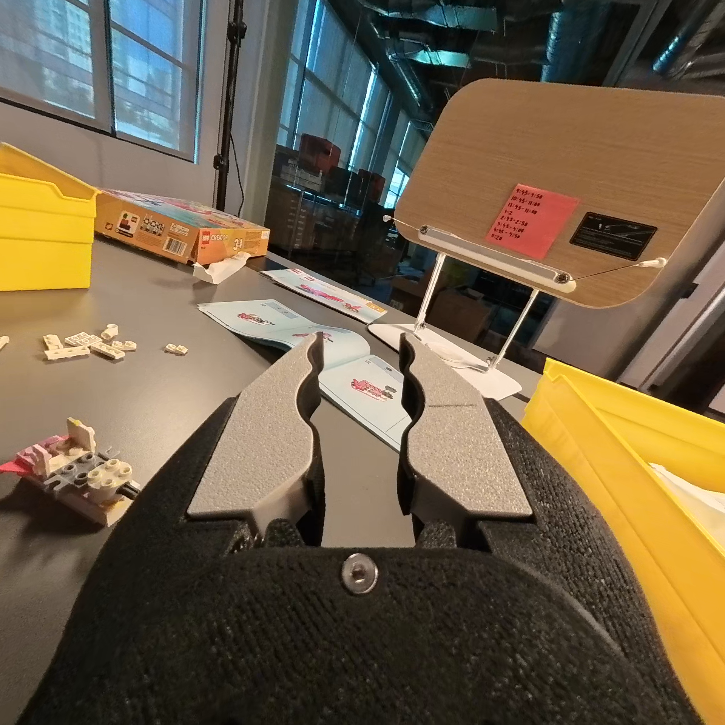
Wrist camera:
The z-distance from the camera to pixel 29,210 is 260 mm.
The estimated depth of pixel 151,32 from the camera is 2413 mm.
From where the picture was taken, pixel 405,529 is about 192 mm away.
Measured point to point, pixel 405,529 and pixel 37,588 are 172 mm apart.
